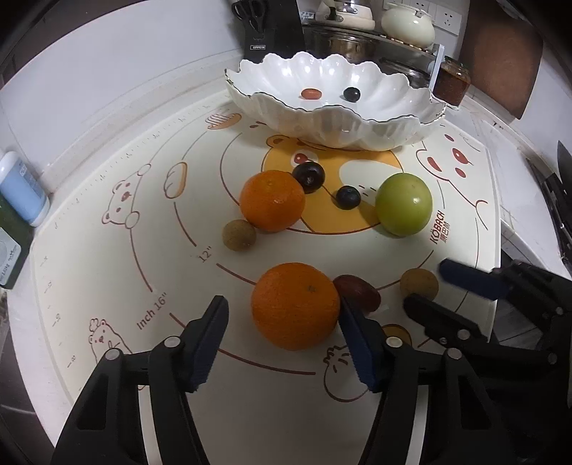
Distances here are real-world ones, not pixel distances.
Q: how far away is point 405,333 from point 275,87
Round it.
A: approximately 35 cm
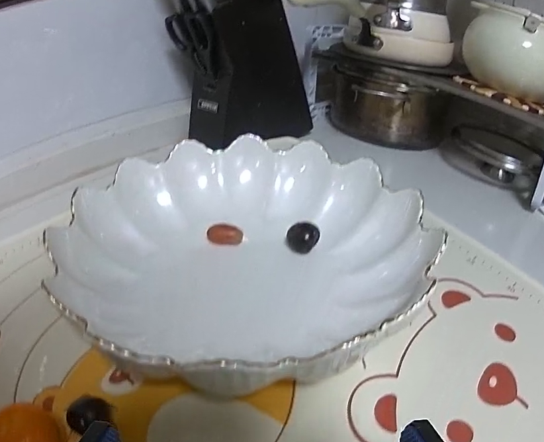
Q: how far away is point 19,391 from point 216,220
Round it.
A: approximately 23 cm
